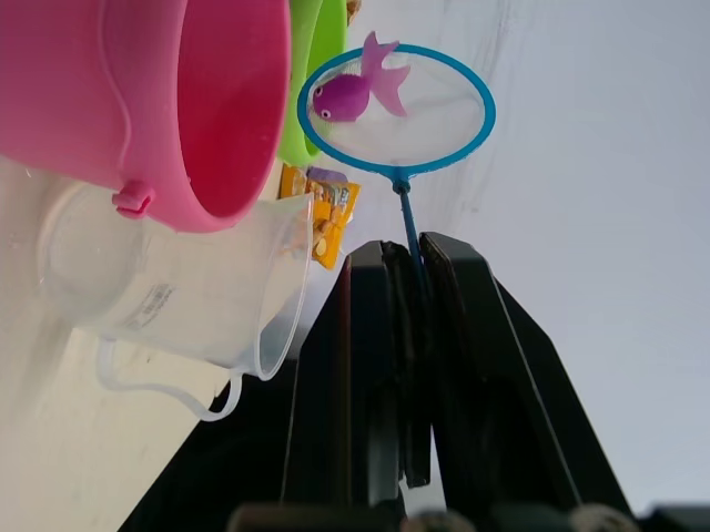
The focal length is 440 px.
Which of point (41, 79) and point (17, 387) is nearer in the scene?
point (41, 79)

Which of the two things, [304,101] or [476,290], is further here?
[304,101]

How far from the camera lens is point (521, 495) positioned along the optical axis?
63 mm

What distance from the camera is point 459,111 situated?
0.572 feet

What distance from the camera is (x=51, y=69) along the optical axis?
0.343 ft

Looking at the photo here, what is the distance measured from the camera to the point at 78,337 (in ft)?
0.773

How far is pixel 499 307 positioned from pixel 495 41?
0.681 m

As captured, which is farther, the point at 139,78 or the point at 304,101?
the point at 304,101

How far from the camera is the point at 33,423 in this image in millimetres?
220

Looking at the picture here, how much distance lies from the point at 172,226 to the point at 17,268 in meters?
0.089

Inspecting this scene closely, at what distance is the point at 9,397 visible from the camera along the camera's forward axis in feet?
0.649

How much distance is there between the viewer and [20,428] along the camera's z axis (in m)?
0.212

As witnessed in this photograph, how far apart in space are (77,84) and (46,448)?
22.1 cm

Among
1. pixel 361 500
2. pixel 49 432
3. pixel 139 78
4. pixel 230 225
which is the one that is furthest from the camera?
pixel 49 432

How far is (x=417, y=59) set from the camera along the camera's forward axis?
17.4 centimetres

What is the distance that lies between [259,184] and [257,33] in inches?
2.46

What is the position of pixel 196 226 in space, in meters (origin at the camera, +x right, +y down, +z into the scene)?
(-0.053, -0.012, 0.144)

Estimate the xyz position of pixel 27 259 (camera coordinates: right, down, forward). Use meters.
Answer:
(-0.140, -0.001, 0.183)

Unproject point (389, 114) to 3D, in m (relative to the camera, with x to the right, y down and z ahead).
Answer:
(0.014, -0.057, 0.168)

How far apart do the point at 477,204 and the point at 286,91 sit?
553 millimetres

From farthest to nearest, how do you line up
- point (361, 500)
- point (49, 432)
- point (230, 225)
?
point (49, 432) > point (230, 225) > point (361, 500)

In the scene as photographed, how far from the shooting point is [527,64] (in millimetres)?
633

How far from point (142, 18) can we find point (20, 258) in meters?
0.136
